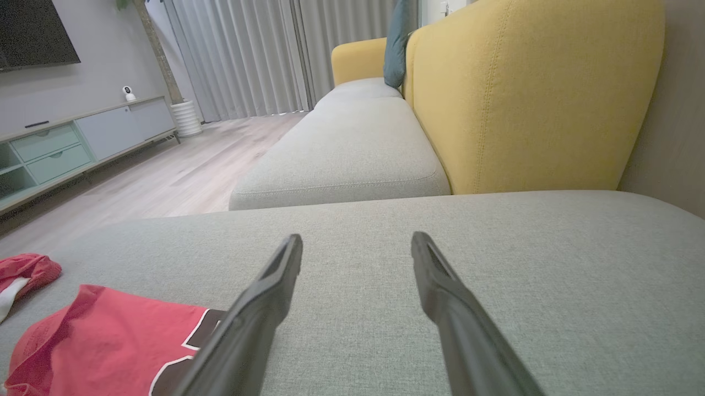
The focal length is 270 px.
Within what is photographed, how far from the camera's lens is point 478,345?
0.062 metres

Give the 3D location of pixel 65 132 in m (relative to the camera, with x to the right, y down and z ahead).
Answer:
(-2.023, -0.615, 1.812)

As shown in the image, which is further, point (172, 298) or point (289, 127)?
point (289, 127)

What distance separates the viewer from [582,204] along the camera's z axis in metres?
0.387

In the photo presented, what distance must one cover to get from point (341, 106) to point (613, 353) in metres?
1.368

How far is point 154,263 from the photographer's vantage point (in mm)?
378

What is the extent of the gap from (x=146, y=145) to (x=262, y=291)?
3735 millimetres

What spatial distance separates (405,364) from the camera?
21.4 centimetres

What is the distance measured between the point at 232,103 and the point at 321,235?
4.073 m

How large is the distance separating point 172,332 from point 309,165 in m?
0.538

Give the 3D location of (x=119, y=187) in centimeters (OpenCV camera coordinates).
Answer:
(-170.9, -24.0, 193.5)

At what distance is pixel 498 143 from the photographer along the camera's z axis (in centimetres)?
50.7

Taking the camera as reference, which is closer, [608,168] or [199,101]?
[608,168]

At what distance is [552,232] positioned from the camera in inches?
12.94

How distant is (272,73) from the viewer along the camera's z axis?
11.452 feet

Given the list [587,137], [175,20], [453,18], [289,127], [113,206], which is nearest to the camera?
[587,137]

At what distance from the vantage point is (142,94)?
2.847 m

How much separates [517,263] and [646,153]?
44.5 centimetres

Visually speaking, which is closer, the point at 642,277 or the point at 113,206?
the point at 642,277

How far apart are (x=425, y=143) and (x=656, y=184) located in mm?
498

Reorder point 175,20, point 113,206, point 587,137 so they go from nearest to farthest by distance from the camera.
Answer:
point 587,137
point 113,206
point 175,20

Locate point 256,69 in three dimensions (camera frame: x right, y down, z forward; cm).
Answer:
(-125.3, -196.0, 347.8)

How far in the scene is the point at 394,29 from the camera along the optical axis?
5.365 feet
